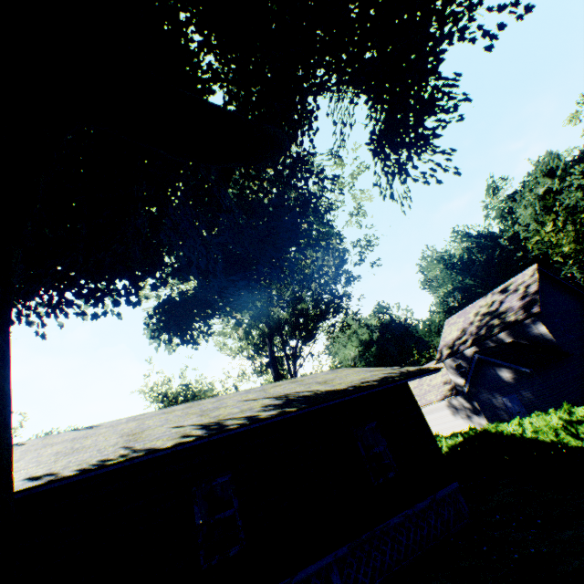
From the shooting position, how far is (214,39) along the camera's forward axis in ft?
29.9

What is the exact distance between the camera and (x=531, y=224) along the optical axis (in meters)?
55.5

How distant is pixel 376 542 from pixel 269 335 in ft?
55.0

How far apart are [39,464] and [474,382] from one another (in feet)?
85.9

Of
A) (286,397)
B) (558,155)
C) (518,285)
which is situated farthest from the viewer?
(558,155)

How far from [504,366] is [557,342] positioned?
533cm

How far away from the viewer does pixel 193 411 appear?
10.3 m

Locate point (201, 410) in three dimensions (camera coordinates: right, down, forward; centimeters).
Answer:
(-323, 421, 1040)

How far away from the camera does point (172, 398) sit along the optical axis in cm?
4794

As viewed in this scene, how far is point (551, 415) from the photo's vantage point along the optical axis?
11594 millimetres

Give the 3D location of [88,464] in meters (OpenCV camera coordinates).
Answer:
(-4.25, 3.60, 6.12)

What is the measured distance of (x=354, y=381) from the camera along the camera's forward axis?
1064cm

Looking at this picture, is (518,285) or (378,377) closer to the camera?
(378,377)

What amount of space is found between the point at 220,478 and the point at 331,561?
3.49 m

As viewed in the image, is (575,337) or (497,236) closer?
(575,337)

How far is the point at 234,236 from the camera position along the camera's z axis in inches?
331

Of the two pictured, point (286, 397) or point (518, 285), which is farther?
point (518, 285)

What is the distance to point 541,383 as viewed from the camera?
19.1 metres

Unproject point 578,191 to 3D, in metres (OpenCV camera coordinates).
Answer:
(49.26, -17.31, 50.12)

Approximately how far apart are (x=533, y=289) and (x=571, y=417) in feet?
61.8

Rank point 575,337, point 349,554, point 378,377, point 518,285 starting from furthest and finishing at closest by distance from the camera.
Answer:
point 518,285
point 575,337
point 378,377
point 349,554

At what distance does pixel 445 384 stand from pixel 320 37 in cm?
3341

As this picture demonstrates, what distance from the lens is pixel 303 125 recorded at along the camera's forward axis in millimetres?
12984
